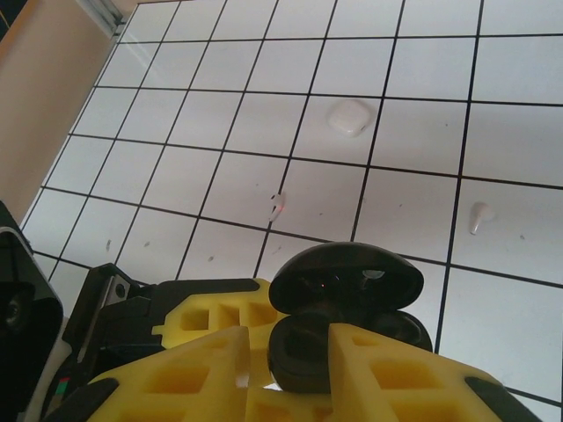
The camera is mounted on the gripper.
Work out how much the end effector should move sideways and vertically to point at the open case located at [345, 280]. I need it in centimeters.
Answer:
right: 1.8 cm, then up: 0.5 cm
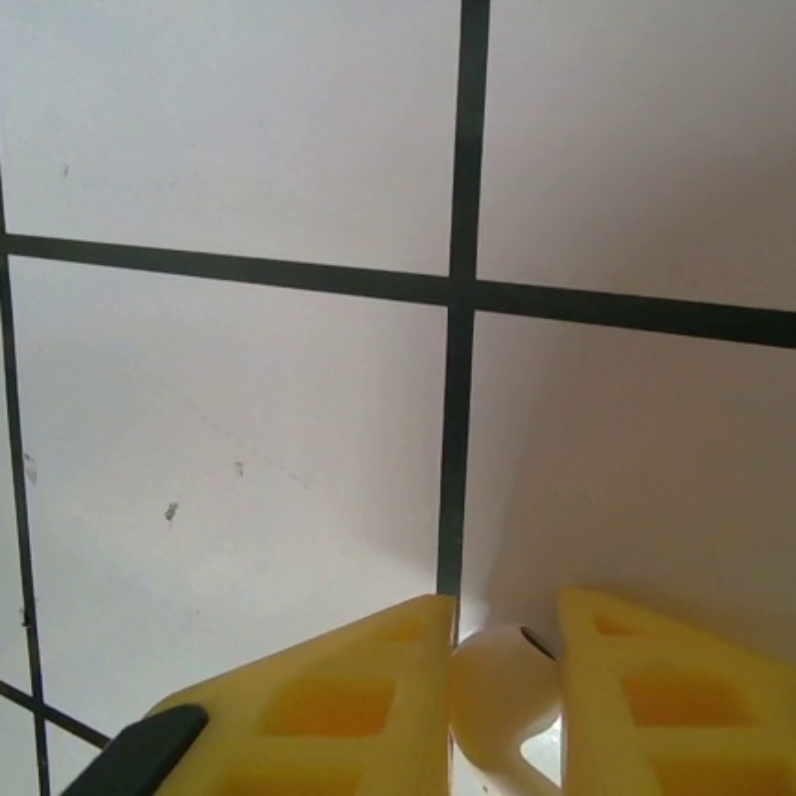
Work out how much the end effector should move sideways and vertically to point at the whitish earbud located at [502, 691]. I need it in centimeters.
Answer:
left: 0.1 cm, then down: 0.5 cm
